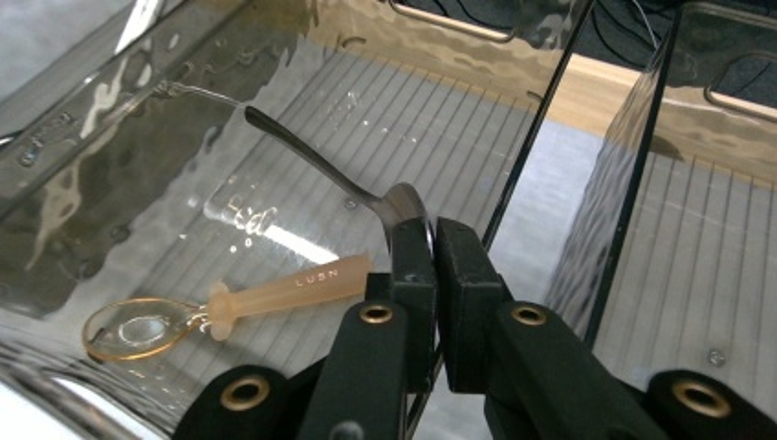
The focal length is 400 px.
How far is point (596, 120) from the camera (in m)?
0.246
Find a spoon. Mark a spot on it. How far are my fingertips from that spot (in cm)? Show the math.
Where the fingertips would meet: at (419, 243), depth ~ 11.2 cm
Spoon: at (138, 325), depth ~ 19.0 cm
Forward = object depth - fingertip depth = 19.0 - 11.2 = 7.8 cm
Right of the fingertips ~ -12.9 cm
Down from the fingertips ~ 4.4 cm
Total distance = sqrt(forward**2 + right**2 + down**2) = sqrt(7.8**2 + (-12.9)**2 + 4.4**2) = 15.7 cm
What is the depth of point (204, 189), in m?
0.227
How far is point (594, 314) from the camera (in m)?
0.114
